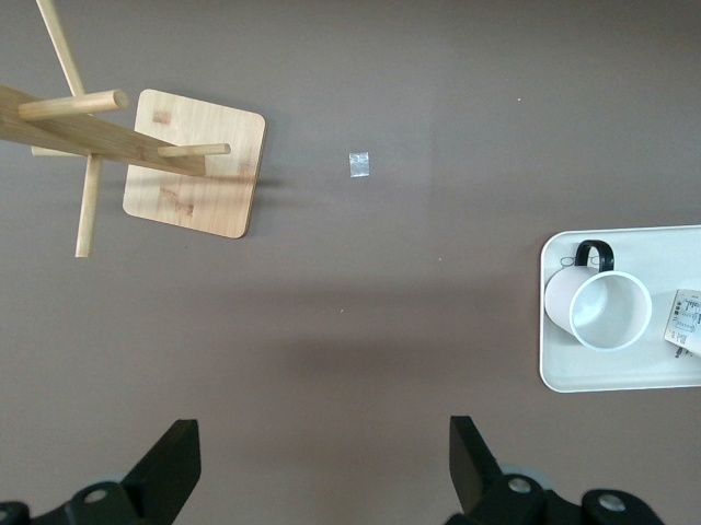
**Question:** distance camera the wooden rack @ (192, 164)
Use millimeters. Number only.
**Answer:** 493

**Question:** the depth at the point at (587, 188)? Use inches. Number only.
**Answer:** 21.3

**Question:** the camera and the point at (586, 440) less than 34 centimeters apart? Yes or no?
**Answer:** No

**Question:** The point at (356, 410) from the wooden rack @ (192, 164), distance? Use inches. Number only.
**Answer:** 15.0

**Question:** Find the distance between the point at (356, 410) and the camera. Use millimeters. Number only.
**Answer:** 582

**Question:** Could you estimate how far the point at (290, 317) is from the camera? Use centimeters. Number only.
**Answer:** 56.5

